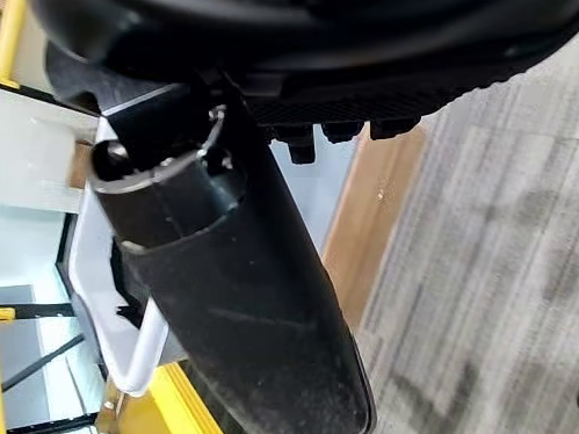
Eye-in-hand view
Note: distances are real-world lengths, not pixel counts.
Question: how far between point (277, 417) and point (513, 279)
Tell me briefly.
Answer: About 63.3 cm apart.

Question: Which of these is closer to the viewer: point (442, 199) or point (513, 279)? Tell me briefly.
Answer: Closer: point (513, 279)

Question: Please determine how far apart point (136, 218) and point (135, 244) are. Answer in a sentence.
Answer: I'd say 0.7 cm.

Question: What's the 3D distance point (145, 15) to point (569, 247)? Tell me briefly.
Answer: Just about 67.5 cm.

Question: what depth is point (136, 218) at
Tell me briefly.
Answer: Maybe 6.6 cm.

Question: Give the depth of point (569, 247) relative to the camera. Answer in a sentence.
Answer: It's about 54.1 cm away.

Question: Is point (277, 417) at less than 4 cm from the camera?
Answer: No

